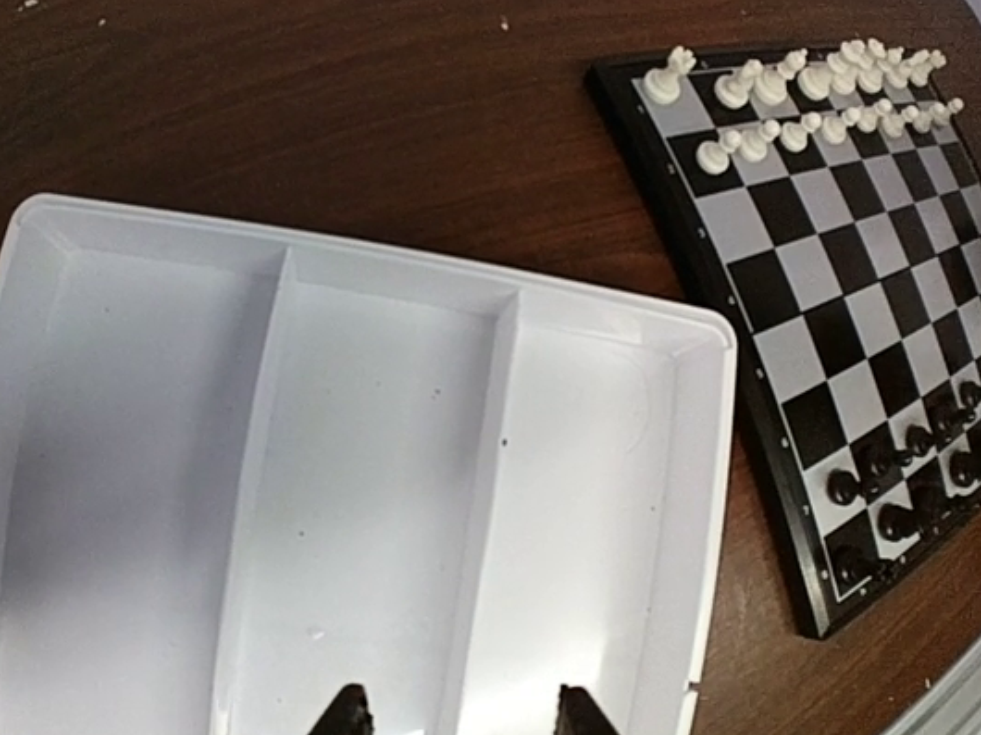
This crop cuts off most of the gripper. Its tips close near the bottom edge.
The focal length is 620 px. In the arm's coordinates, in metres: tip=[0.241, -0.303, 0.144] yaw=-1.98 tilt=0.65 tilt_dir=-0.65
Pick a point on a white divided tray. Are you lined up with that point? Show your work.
White divided tray: pixel (271, 467)
Where the gripper would land if lowered straight down: (403, 606)
Gap right in the picture ~ -0.049 m
Gap up in the picture ~ 0.050 m
Picture right, in the arm's axes = (cos(yaw), sin(yaw)) = (cos(-1.98), sin(-1.98)) = (-0.398, -0.917)
Picture up, in the arm's axes = (-sin(yaw), cos(yaw)) = (0.917, -0.398)
Move = gap right * picture right + gap up * picture up = -0.049 * (-0.398, -0.917) + 0.050 * (0.917, -0.398) = (0.065, 0.025) m
Goal = tip + move = (0.241, -0.303) + (0.065, 0.025) = (0.306, -0.278) m
Length of the move = sqrt(0.065**2 + 0.025**2) = 0.070 m
Lined up (within 0.02 m)? 0.070 >= 0.02, so no
